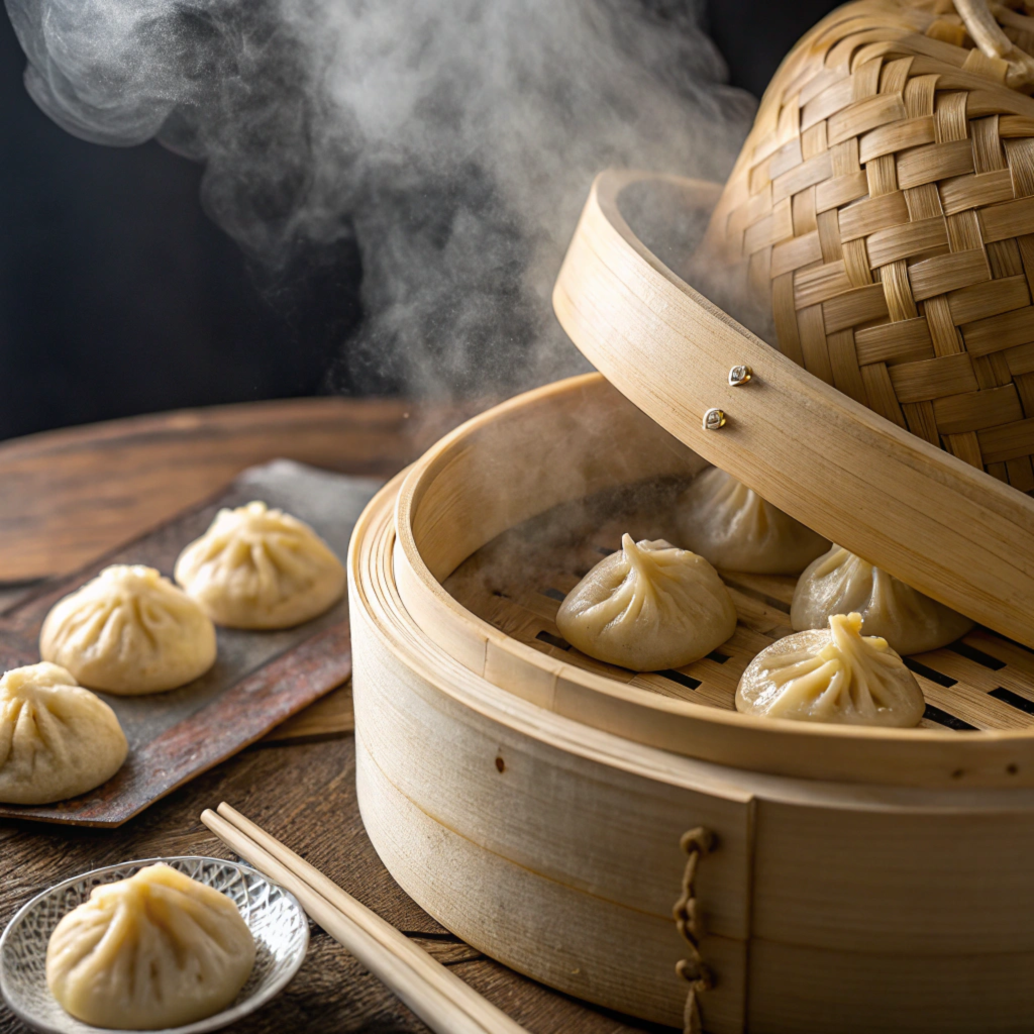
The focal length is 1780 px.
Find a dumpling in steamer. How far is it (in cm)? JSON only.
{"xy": [647, 607], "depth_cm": 51.0}
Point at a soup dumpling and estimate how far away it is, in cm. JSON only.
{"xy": [149, 953], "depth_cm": 43.9}
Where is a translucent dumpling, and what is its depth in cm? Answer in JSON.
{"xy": [831, 679], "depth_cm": 47.4}
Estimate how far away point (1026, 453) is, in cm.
48.8
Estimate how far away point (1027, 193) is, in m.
0.48
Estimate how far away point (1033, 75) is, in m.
0.49
